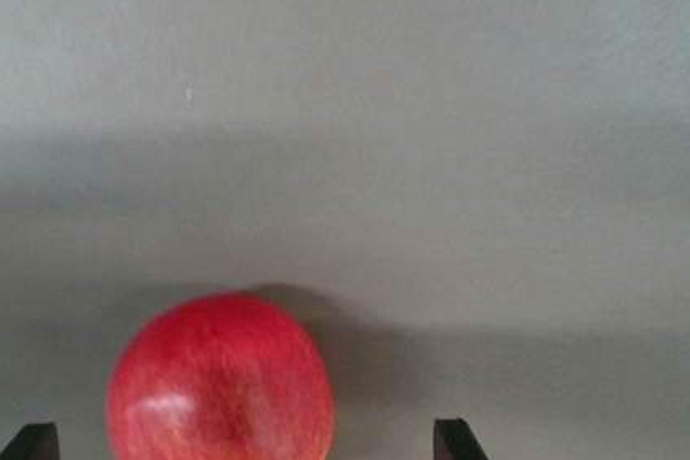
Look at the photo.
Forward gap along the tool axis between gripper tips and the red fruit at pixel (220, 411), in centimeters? 2.3 cm from the fingertips.
